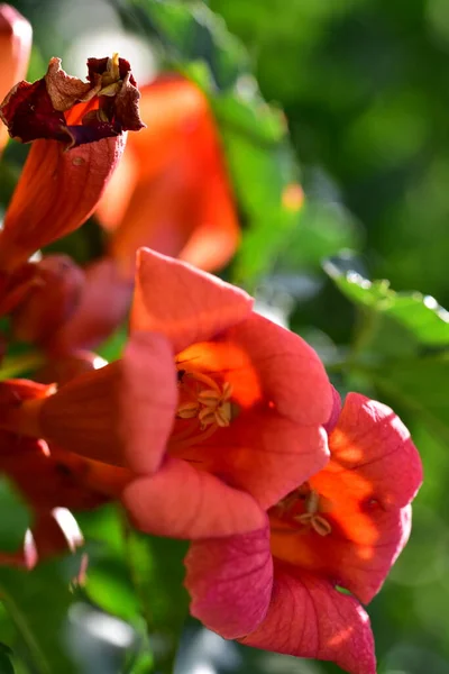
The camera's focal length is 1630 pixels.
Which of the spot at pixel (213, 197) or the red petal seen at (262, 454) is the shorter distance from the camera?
Looks like the red petal seen at (262, 454).
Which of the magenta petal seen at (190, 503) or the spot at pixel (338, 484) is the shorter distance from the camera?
Looks like the magenta petal seen at (190, 503).
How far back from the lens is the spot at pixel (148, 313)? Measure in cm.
I'd estimate 28.6 centimetres.
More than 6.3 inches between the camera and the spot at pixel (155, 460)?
Yes.
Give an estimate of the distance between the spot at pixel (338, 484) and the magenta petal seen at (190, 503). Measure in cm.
Around 5.0 centimetres.
